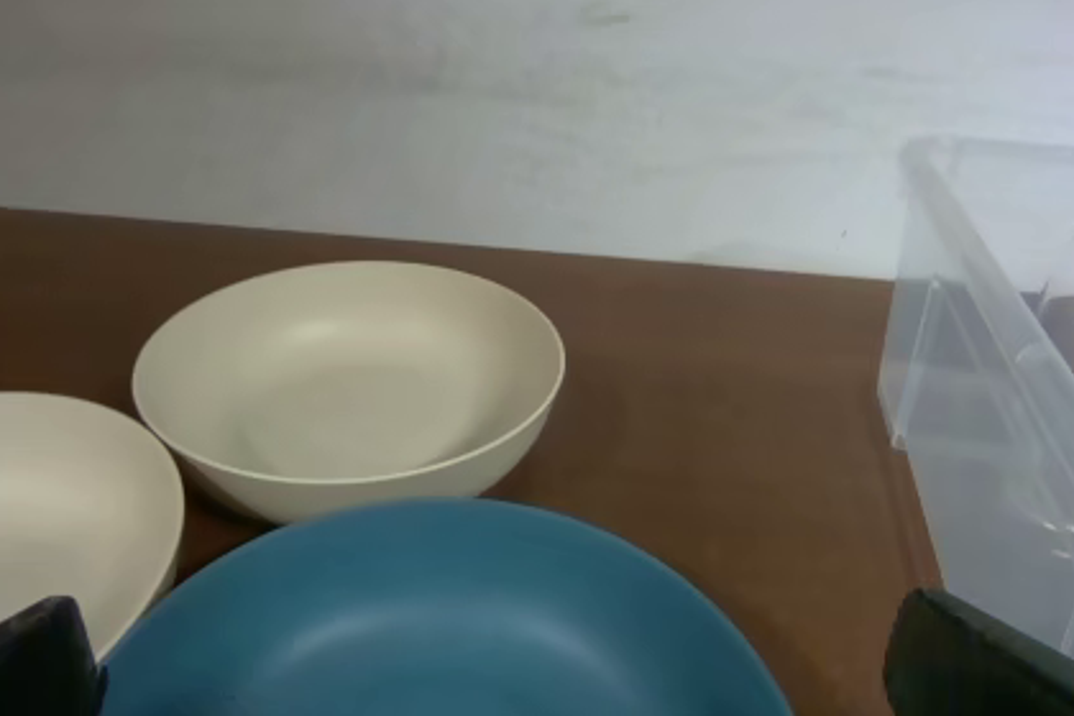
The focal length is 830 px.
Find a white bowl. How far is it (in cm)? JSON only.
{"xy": [349, 384], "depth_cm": 45.7}
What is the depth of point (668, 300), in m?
0.564
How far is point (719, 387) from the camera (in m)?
0.469
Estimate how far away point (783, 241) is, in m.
0.602
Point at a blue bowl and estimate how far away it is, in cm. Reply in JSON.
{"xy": [438, 650], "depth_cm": 29.3}
